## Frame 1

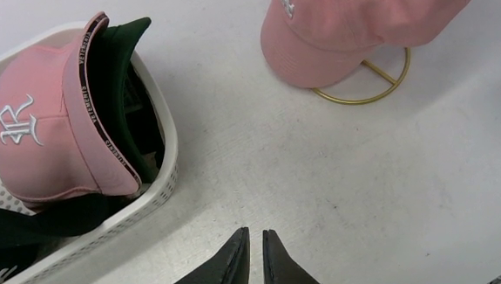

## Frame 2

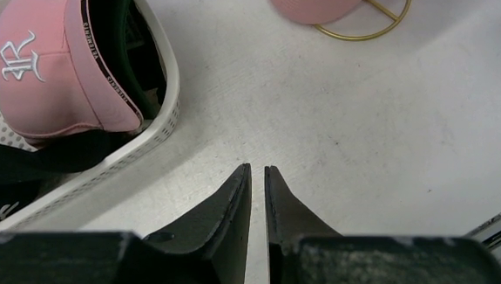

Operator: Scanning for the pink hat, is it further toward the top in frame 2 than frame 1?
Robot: yes
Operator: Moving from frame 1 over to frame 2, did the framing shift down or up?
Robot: down
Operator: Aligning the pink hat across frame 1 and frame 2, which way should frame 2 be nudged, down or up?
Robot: down
